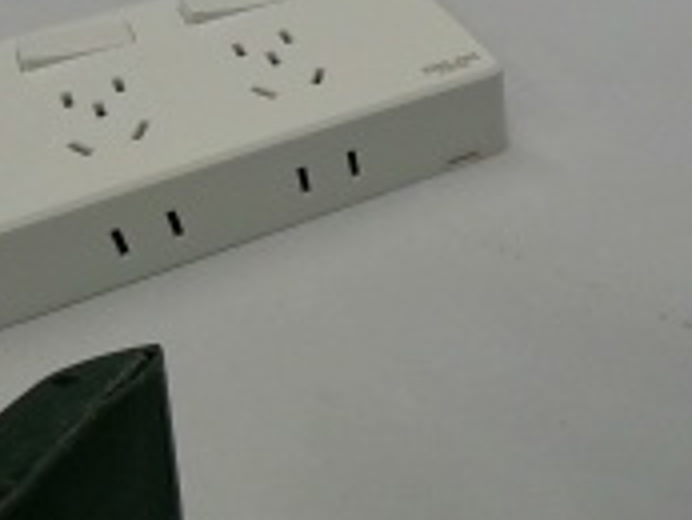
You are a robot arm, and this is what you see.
line length the strip at 54,178 to point 146,434: 12.6 cm
point 650,358 depth: 16.9 cm
point 654,6 depth estimate: 27.3 cm
